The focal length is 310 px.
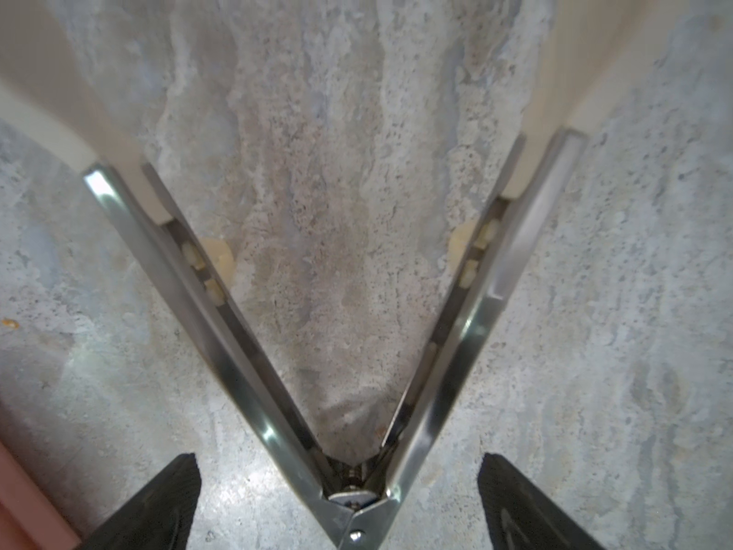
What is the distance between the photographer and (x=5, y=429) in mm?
102

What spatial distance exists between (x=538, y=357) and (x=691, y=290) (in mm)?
58

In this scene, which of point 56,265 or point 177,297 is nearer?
point 177,297

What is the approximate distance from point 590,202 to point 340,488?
0.12 meters

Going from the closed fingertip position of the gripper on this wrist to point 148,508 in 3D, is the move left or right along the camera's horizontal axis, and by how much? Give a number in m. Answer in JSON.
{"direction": "left", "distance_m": 0.040}

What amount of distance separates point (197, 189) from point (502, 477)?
0.12 m

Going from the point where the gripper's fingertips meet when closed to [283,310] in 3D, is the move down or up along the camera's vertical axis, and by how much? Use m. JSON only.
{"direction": "up", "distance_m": 0.044}

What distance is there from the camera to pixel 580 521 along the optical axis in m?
0.13

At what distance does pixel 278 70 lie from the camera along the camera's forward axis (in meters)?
0.10

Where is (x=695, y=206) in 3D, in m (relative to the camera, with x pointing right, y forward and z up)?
(0.111, 0.120, 0.021)

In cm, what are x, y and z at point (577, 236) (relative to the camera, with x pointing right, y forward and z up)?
(7.2, 11.7, 1.2)

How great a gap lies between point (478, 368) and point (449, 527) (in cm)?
6.7

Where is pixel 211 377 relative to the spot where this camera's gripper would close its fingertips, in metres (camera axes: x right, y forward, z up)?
(-0.048, 0.018, 0.021)

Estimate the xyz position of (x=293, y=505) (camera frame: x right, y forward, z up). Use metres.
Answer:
(-0.030, 0.119, -0.089)

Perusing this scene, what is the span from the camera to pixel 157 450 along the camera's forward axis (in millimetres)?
110

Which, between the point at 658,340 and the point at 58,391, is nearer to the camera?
the point at 58,391

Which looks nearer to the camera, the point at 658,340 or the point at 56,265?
the point at 56,265

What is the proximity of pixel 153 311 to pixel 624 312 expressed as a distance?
0.561 feet

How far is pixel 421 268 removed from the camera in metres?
0.11

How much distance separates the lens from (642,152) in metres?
0.12

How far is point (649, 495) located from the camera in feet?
0.44

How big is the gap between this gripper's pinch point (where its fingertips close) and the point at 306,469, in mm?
8

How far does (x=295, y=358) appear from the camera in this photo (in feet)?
0.36

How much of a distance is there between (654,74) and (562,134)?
7.3 cm

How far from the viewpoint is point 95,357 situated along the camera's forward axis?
10.3cm
